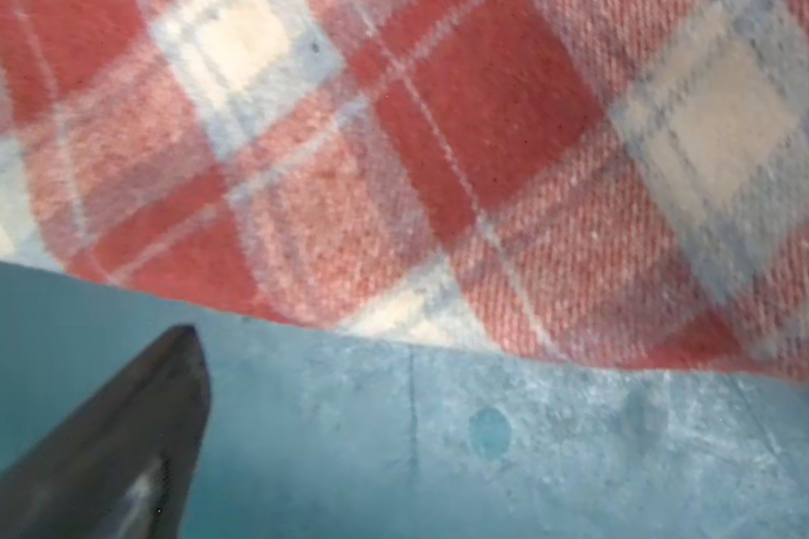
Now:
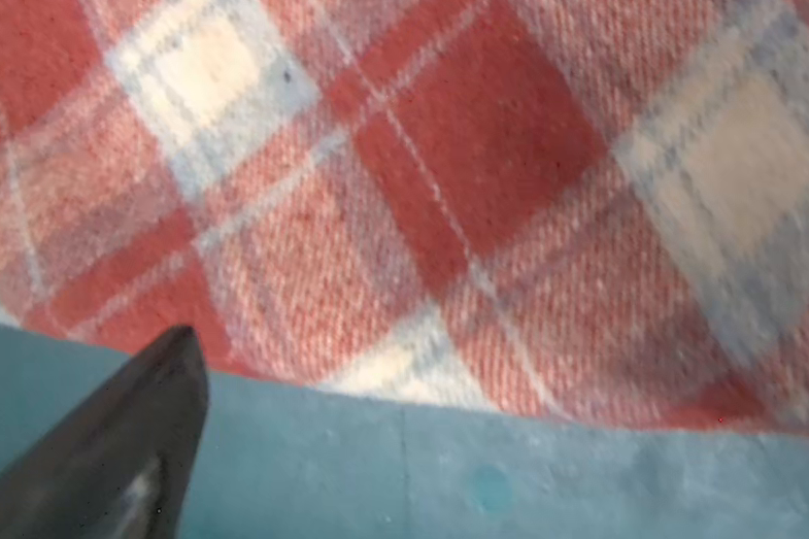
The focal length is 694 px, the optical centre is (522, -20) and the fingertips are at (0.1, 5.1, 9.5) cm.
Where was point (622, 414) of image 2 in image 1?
[612, 353]
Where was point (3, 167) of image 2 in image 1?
[52, 126]
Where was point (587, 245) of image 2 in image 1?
[584, 200]
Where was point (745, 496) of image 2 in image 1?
[725, 438]
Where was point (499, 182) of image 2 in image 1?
[505, 144]
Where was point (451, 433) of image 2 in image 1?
[456, 377]
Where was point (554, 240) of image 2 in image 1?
[554, 196]
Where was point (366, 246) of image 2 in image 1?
[383, 201]
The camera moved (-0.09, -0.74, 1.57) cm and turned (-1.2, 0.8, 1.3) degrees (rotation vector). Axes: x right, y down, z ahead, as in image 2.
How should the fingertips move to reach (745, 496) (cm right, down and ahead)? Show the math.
Match in image 1: (725, 438)
Lens distortion: small
Without the rotation = (725, 438) rotated by (1.2, -0.8, -1.3) degrees = (722, 411)
Disparity in y = 411 - 496 = -85 px
Pixels from centre = 411 - (-20) = 431 px
Depth = (focal length * move down - pixels from centre * move ahead) / disparity = (694 * (-0.74) - 431 * 1.57) / (-85) = (-513.56 - 676.67) / (-85) = -1190.23 / (-85) = 14.0 cm
Right of the camera: about 4.5 cm
Down from the camera: about 9.7 cm
Offset = (right, down, depth) - fingertips = (4.5, 9.7, 14.0) - (0.1, 5.1, 9.5) = (4.4, 4.6, 4.5) cm
Would closing now pinch that exact spot? no
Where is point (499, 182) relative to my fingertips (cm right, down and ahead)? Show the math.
Match in image 1: (505, 144)
Lens distortion: small
Without the rotation = (505, 144) rotated by (1.2, -0.8, -1.3) degrees = (499, 129)
Disparity in y = 129 - 182 = -53 px
Pixels from centre = 129 - (-20) = 149 px
Depth = (focal length * move down - pixels from centre * move ahead) / disparity = (694 * (-0.74) - 149 * 1.57) / (-53) = (-513.56 - 233.93) / (-53) = -747.49 / (-53) = 14.1 cm
Right of the camera: about -0.5 cm
Down from the camera: about 3.8 cm
Offset = (right, down, depth) - fingertips = (-0.5, 3.8, 14.1) - (0.1, 5.1, 9.5) = (-0.6, -1.3, 4.6) cm
Would closing now pinch that exact spot? no
